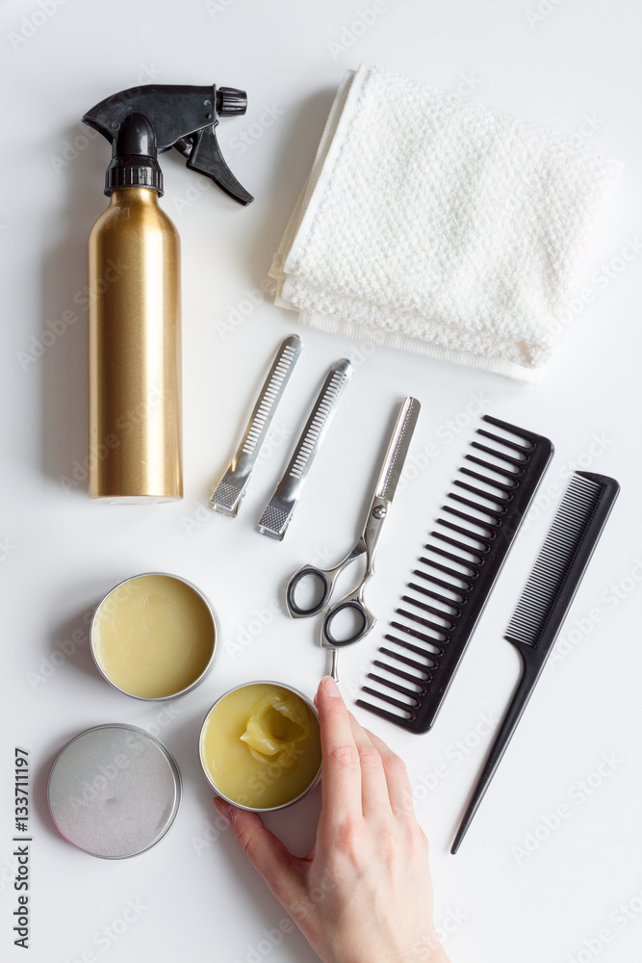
Relative to the camera, the metal sectioning clip at [256, 430] sits at a depth of 54.1 centimeters.
The vector from the surface at [552, 223] to the folded white towel at [441, 227] has a length of 5.9 centimeters.
The depth of the black spray trigger nozzle at [167, 132] is 51.3 centimeters.
From where the picture was taken, the folded white towel at [441, 227] is about 51.6 centimeters away.
